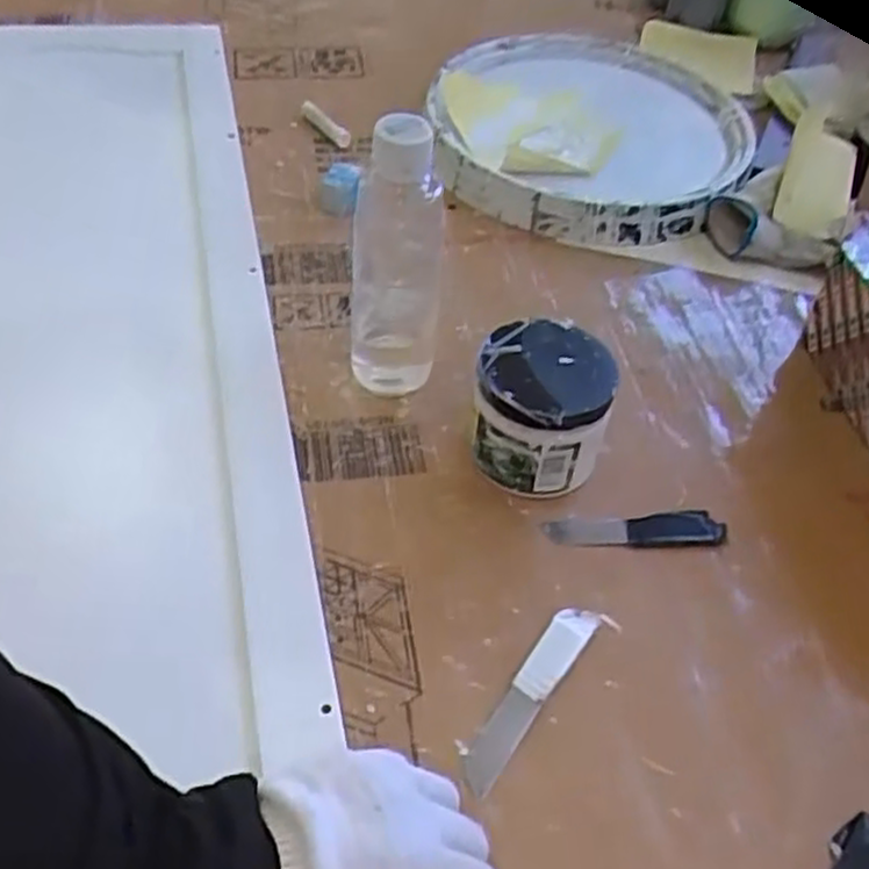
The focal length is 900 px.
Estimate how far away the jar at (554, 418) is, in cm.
54.0
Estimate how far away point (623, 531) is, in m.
0.529
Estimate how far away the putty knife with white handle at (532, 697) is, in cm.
45.8
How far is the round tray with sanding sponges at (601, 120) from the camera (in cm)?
77.8
